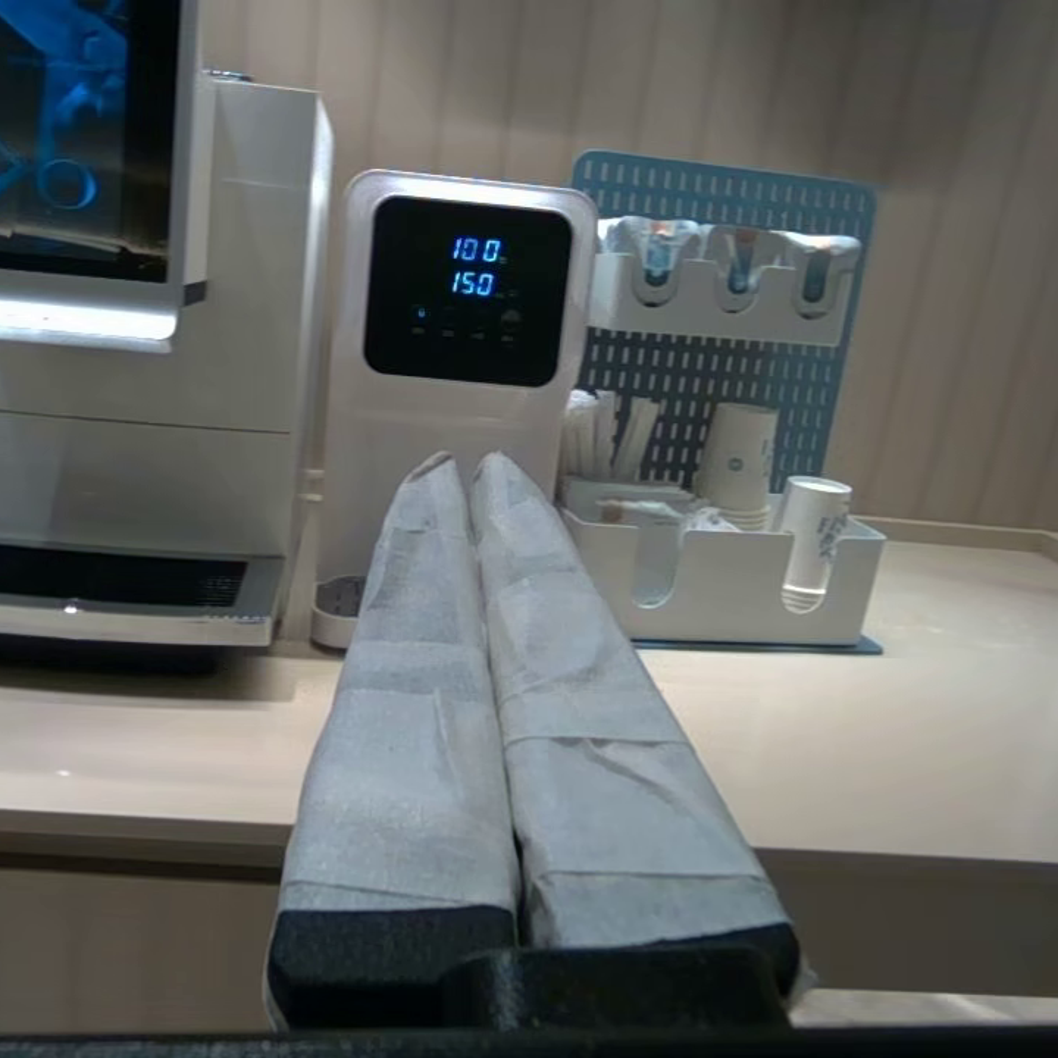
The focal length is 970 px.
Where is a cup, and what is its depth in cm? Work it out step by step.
Location: (817, 501)
Edge pixels: (790, 605), (822, 477)
Apparent size = √((822 - 790)² + (605 - 477)²) = 132 px
Real size ≈ 11.2 cm
Distance = focal length × real size / apparent size = 970 × 11.2 / 132 = 82.3 cm
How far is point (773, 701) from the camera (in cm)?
72.8
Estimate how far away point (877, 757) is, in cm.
66.1
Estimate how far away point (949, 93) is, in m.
1.079
